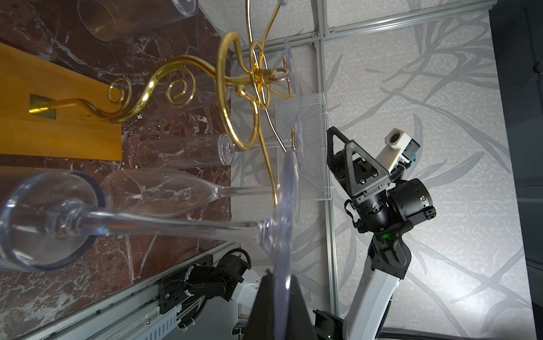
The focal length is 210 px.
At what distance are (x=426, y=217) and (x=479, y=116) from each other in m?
0.562

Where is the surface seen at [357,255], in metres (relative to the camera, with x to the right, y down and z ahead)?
(0.309, 0.286, 0.748)

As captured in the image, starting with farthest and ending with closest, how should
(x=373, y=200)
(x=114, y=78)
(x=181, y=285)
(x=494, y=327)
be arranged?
1. (x=494, y=327)
2. (x=181, y=285)
3. (x=114, y=78)
4. (x=373, y=200)

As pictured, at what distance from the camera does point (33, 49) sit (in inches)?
11.74

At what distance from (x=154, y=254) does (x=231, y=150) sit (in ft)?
1.051

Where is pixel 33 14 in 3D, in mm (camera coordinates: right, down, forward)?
(-323, -197, 298)

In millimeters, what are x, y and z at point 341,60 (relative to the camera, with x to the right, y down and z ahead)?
(280, -408, 824)

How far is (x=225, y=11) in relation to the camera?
0.739 metres

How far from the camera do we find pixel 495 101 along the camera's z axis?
664 mm

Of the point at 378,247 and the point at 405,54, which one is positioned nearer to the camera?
the point at 378,247

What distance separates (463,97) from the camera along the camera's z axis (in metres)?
0.692

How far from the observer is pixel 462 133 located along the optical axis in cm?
68.5

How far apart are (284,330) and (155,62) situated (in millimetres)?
579

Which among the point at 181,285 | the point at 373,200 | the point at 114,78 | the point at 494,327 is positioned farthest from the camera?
the point at 494,327

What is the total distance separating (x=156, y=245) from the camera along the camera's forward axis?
1.573 ft

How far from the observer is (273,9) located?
0.734m

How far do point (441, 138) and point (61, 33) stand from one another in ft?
3.222

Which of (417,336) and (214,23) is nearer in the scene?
(417,336)

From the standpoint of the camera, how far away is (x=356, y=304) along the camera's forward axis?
44.2 centimetres

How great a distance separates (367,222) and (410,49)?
0.697m

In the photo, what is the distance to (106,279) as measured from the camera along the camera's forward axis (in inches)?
14.84

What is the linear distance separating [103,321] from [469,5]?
4.168 ft

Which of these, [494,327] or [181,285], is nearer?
[181,285]
